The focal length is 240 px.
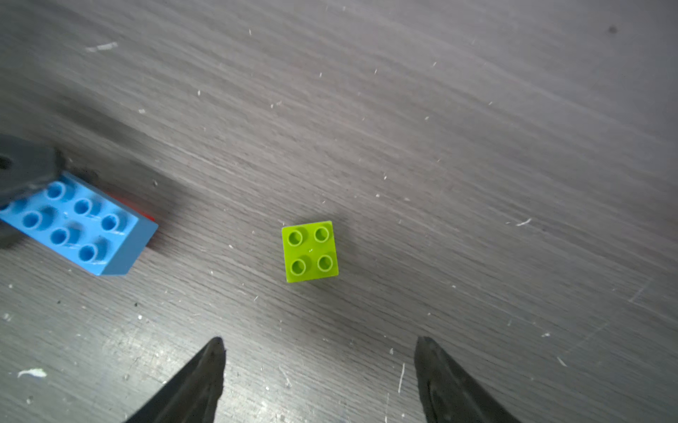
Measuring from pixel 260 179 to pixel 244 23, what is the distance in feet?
0.409

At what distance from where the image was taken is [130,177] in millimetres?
167

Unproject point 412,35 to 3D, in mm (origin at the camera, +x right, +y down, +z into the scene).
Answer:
(69, -137, 194)

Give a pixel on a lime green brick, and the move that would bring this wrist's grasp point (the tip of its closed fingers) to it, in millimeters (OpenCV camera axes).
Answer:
(310, 250), offset (-12, -30, 43)

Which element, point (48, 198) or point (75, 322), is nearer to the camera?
point (48, 198)

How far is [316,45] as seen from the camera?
190 mm

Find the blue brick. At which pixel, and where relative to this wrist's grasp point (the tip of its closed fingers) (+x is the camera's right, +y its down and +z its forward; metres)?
(78, 223), offset (-0.133, -0.046, 0.030)

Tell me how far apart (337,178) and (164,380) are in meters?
0.162

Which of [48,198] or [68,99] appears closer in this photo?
[48,198]

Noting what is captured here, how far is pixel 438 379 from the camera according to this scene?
0.243ft

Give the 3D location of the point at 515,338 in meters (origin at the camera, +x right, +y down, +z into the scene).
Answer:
(0.121, 0.076, 0.154)

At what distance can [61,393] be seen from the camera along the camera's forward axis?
14.2 cm

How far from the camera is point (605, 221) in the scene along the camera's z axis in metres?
0.169

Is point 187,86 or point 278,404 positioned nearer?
point 278,404

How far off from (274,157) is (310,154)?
0.026 meters

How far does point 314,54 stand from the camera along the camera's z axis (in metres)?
0.188

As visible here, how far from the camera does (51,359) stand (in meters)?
0.146

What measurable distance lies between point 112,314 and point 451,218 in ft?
0.762

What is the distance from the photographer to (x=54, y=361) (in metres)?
0.145
